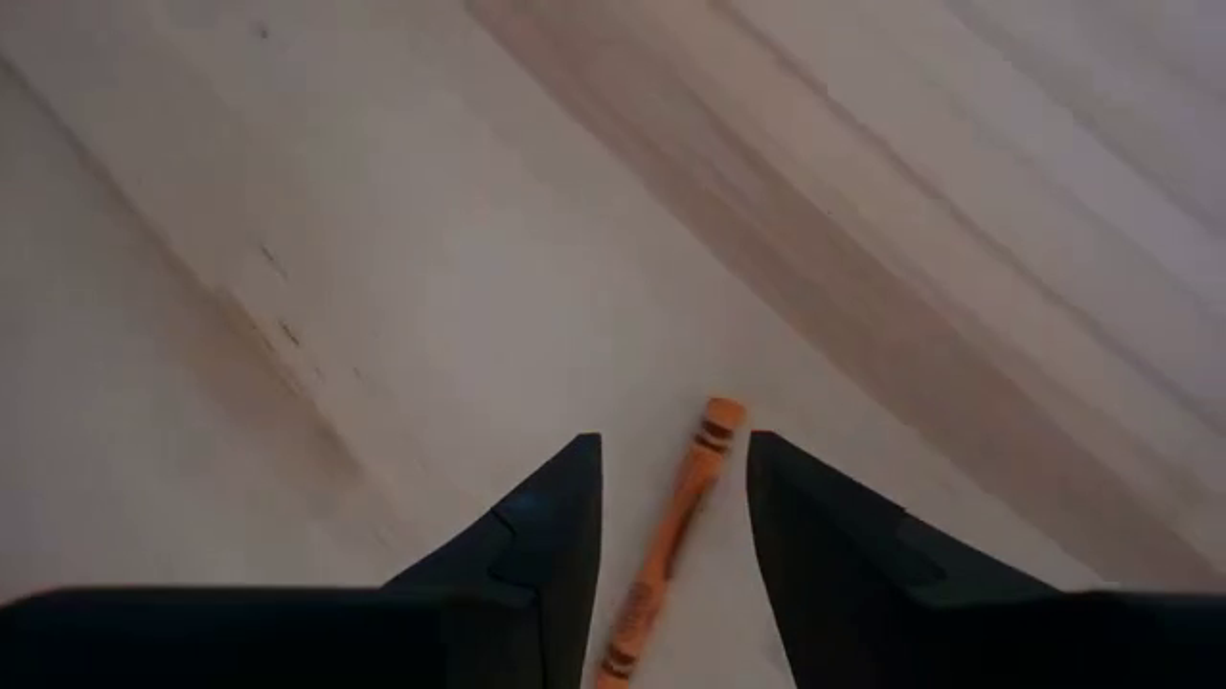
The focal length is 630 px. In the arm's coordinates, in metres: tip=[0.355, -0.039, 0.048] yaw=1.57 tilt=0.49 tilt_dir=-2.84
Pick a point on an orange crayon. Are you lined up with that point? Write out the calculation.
Orange crayon: pixel (725, 412)
Going straight down, the gripper lands at: (690, 440)
Gap right in the image ≈ 0.010 m
Gap up in the image ≈ 0.007 m
Image right, in the arm's axes = (cos(yaw), sin(yaw)) = (cos(1.57), sin(1.57)) = (0.001, 1.000)
Image up, in the arm's axes = (-sin(yaw), cos(yaw)) = (-1.000, 0.001)
Move = gap right * image right + gap up * image up = 0.010 * (0.001, 1.000) + 0.007 * (-1.000, 0.001) = (-0.007, 0.010) m
New position = tip + move = (0.355, -0.039) + (-0.007, 0.010) = (0.348, -0.029) m
Length of the move = sqrt((-0.007)^2 + 0.010^2) = 0.012 m
Lined up (within 0.02 m)? 0.012 < 0.02, so yes
